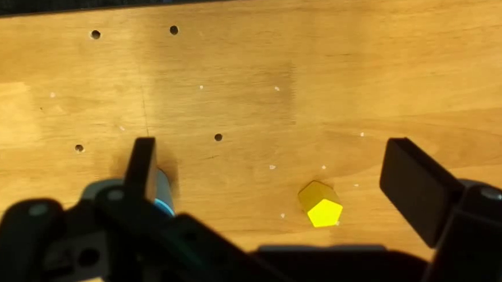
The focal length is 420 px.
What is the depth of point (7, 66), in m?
0.46
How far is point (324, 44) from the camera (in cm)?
45.9
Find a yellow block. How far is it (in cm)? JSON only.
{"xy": [321, 206], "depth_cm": 50.1}
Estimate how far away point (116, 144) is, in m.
0.49
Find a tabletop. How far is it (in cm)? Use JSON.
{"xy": [0, 130], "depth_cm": 48.1}
